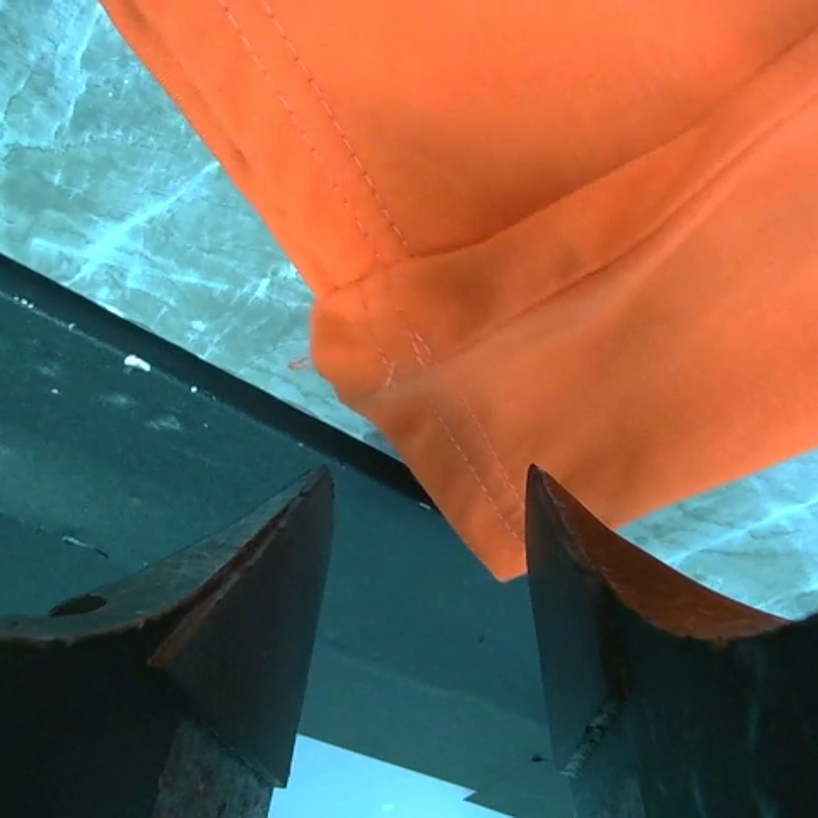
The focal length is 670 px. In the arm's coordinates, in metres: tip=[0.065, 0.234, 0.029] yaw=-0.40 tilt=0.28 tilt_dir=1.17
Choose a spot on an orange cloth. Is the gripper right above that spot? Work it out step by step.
Orange cloth: pixel (639, 246)
Spot straight below the gripper: (429, 441)
Offset right in the picture: about 0.045 m
Offset up in the picture: about 0.048 m
Picture right, in the arm's axes = (cos(yaw), sin(yaw)) = (cos(-0.40), sin(-0.40)) = (0.921, -0.389)
Picture up, in the arm's axes = (-sin(yaw), cos(yaw)) = (0.389, 0.921)
Move = offset right * picture right + offset up * picture up = 0.045 * (0.921, -0.389) + 0.048 * (0.389, 0.921) = (0.060, 0.027) m
New position = tip + move = (0.065, 0.234) + (0.060, 0.027) = (0.125, 0.261) m
Distance to move = sqrt(0.060^2 + 0.027^2) = 0.066 m
Lined up (within 0.02 m)? 0.066 >= 0.02, so no
